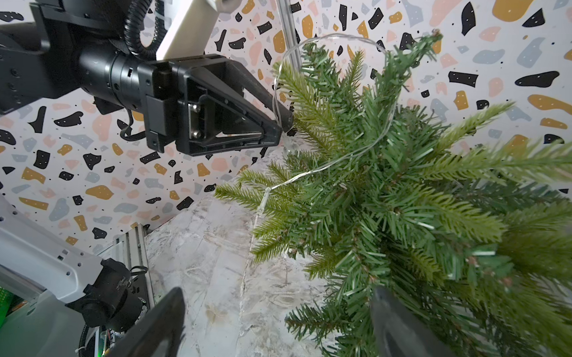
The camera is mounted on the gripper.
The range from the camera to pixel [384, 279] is 0.15 m.
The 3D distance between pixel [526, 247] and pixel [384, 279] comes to 0.10 m.
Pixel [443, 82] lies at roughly 0.51 m from the camera.
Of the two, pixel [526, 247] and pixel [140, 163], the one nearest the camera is pixel [526, 247].
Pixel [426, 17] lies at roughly 0.47 m from the camera.
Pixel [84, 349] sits 0.45 m from the camera.
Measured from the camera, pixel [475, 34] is 0.43 m away.
